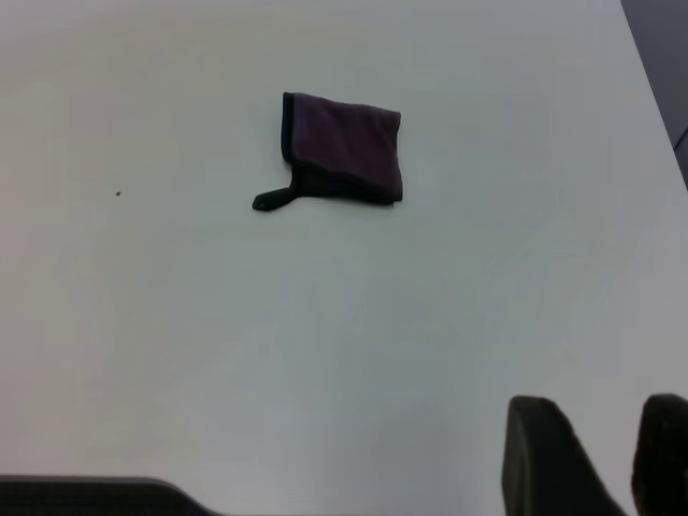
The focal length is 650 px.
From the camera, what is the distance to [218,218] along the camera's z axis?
0.57m

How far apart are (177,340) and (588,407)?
12.39 inches

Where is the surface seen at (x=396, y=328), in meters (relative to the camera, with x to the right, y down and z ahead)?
(0.046, 0.052, 0.520)

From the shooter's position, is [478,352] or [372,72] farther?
[372,72]

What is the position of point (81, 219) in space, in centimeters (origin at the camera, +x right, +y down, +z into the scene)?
(-21.8, -3.7, 55.9)

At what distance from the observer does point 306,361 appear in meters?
0.50

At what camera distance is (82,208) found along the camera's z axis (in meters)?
0.56

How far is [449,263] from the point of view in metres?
0.56

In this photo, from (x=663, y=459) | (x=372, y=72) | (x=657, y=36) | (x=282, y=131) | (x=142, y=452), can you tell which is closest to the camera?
(x=663, y=459)

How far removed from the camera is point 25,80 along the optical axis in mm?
641

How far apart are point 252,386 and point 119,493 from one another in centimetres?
11.3

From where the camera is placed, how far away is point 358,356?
19.91 inches

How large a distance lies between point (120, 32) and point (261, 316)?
365mm

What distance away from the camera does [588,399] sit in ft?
1.63

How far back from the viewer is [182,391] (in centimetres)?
48.4

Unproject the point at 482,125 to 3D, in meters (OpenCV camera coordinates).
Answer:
(0.141, -0.135, 0.641)

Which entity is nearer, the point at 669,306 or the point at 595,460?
the point at 595,460

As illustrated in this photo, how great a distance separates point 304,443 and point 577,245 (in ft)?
0.96

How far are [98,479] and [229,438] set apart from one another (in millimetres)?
91

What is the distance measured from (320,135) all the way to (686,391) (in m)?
0.37

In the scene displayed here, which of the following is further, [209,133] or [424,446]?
[209,133]

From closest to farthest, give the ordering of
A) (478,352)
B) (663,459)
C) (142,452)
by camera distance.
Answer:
(663,459)
(142,452)
(478,352)

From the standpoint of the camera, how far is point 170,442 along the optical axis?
0.46m
